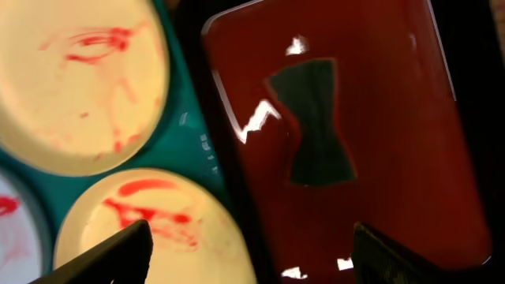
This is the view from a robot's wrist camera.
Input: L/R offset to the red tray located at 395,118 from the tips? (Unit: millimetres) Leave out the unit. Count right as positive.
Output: 111
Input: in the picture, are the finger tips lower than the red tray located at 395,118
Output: yes
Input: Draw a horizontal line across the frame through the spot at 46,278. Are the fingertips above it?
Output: yes
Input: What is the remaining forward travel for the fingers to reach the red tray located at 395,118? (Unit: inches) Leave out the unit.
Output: 4.5
